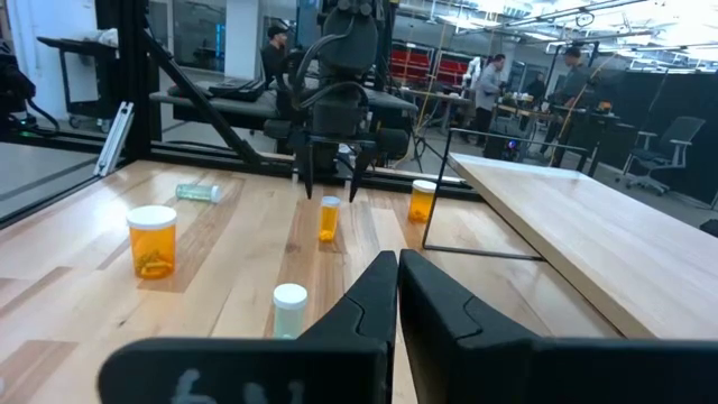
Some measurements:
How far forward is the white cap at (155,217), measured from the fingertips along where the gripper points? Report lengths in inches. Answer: 9.4
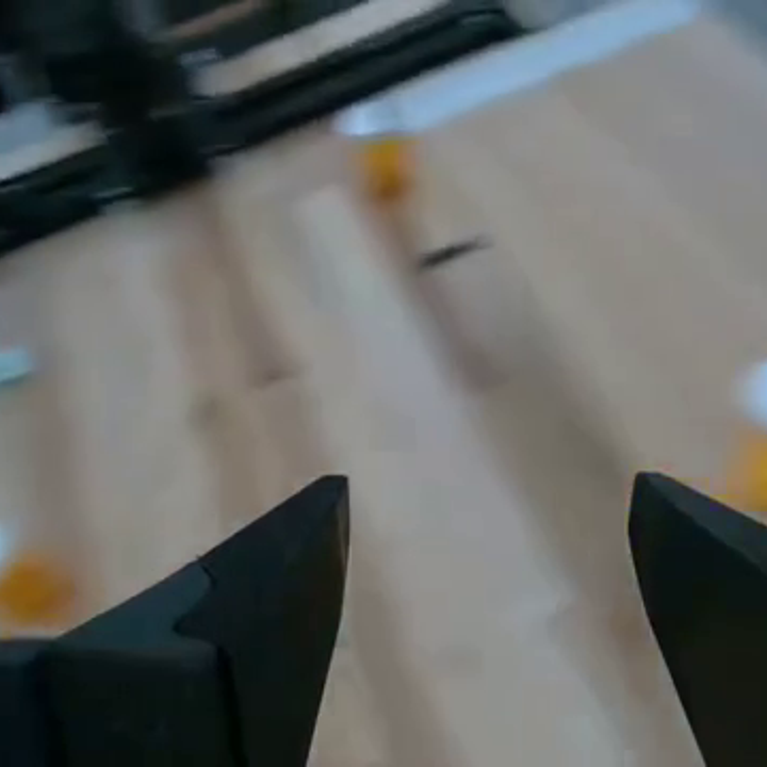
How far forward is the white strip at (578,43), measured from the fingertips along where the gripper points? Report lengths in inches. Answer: 14.5
